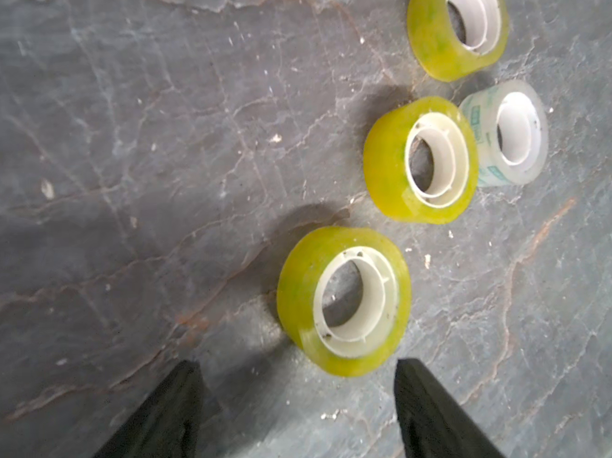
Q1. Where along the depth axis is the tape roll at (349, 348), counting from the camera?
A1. Approximately 10.8 centimetres.

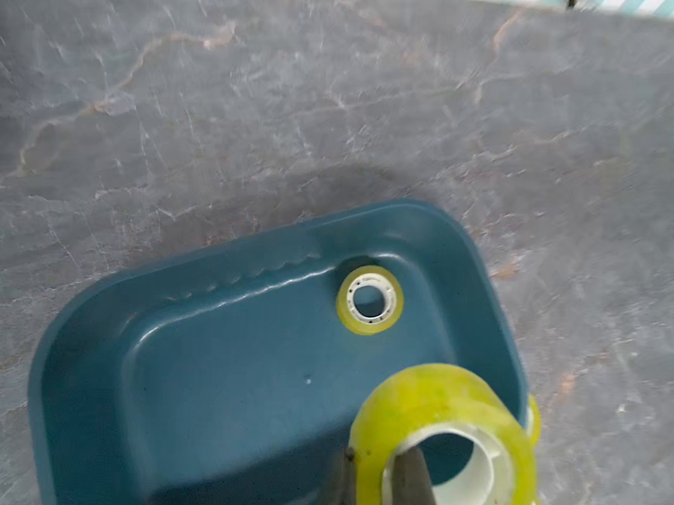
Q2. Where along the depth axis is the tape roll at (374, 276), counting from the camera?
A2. Approximately 26.0 centimetres.

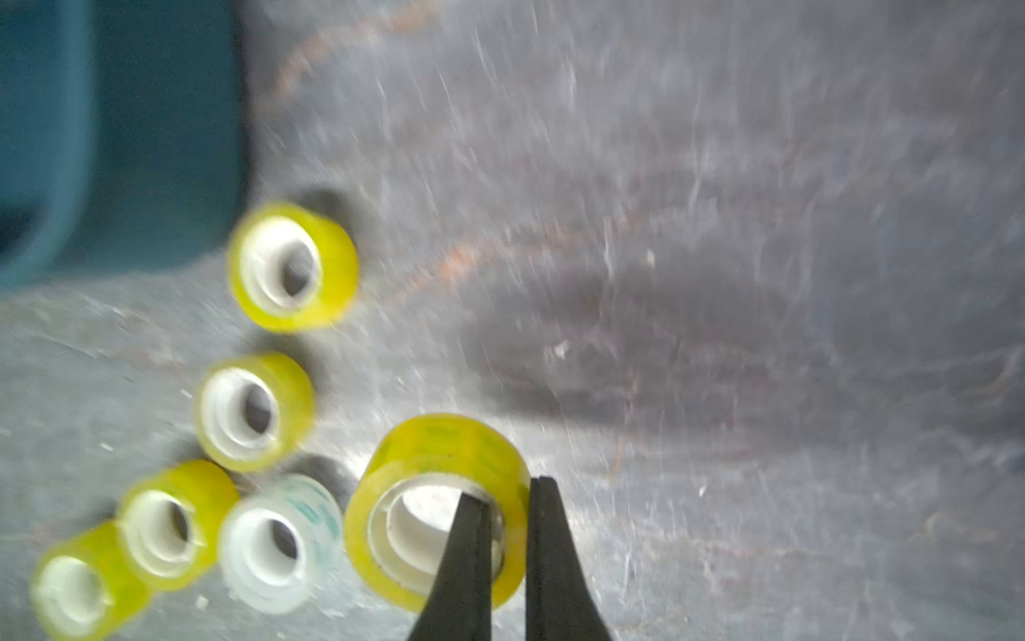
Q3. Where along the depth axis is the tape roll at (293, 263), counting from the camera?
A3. Approximately 16.5 centimetres.

